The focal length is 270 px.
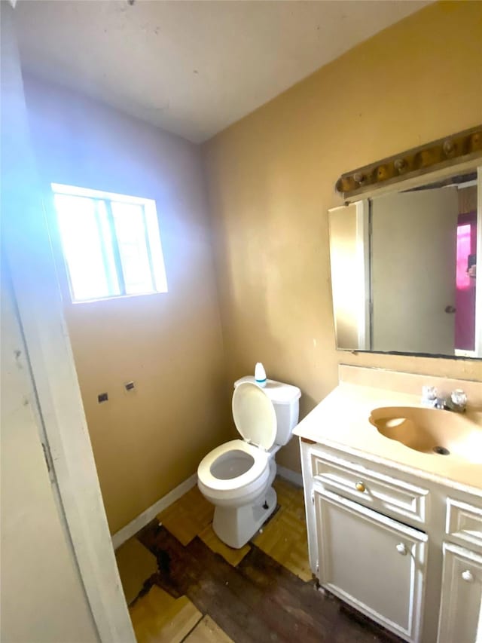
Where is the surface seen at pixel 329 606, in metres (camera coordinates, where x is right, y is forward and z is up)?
(0.40, 1.22, -1.29)

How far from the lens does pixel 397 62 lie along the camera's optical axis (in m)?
1.12

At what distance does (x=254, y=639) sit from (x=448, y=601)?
803 mm

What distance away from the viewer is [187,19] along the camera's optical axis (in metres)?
1.01

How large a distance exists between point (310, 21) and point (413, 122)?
22.5 inches

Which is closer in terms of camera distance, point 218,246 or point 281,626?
point 281,626

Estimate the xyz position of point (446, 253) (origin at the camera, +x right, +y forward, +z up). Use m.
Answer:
(0.88, 1.16, 0.29)

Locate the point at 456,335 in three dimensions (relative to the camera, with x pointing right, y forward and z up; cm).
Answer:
(94, 118, -6)

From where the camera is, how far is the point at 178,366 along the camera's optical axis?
1843 millimetres

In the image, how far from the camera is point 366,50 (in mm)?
1180

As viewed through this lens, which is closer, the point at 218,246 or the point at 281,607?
the point at 281,607

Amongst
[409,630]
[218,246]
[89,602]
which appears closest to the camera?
[89,602]

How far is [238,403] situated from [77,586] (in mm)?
1166

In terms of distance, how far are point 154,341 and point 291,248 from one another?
1.02m

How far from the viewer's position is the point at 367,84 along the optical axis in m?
1.20

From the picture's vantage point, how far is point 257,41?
1128 mm

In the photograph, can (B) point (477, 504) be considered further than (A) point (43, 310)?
Yes

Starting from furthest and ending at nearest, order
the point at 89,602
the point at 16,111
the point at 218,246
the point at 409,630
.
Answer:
the point at 218,246
the point at 409,630
the point at 89,602
the point at 16,111

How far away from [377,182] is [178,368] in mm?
1550

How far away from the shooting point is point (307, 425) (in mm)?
1138

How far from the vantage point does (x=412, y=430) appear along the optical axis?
47.5 inches

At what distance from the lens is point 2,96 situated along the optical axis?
53 cm

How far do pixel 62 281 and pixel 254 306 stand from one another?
1.10 m
